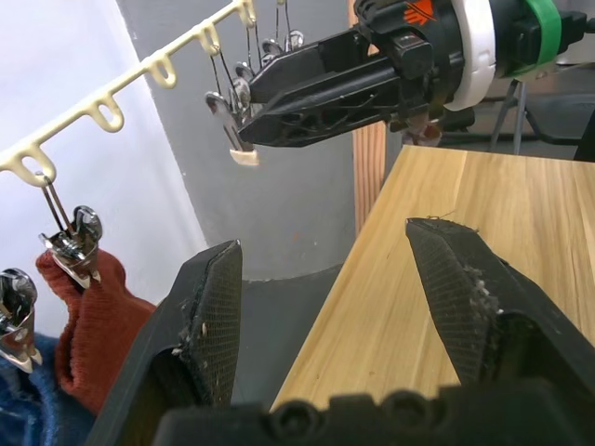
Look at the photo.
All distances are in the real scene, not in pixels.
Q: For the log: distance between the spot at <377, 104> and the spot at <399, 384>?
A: They're about 22.9 cm apart.
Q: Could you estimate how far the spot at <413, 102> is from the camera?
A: It's about 16.6 cm away.
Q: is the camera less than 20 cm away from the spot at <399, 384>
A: No
